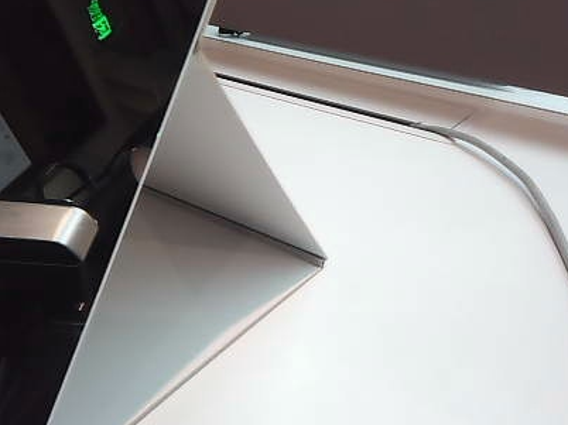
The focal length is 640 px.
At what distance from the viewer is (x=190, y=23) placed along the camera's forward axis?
0.23m

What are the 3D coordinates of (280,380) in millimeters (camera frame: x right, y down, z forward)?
(-2, 82, 313)

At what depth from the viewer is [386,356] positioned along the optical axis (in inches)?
13.13

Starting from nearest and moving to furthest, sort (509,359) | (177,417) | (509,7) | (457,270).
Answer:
(177,417), (509,359), (457,270), (509,7)

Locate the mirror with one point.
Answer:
(43, 84)

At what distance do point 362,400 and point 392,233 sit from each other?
16.1cm

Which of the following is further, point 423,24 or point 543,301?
point 423,24

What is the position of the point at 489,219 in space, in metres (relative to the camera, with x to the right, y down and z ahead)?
(0.145, 0.005, 0.470)

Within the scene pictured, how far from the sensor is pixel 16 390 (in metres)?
0.26

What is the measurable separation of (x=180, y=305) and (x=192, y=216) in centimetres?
10.1

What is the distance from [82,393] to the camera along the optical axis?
0.29 metres

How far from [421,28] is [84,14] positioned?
1.794ft

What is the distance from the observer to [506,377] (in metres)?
0.33

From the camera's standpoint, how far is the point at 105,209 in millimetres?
236

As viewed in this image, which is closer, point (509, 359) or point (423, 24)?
point (509, 359)

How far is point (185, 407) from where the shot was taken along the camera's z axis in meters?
0.29

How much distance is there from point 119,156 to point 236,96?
18.13 inches

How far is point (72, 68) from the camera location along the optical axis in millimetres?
249
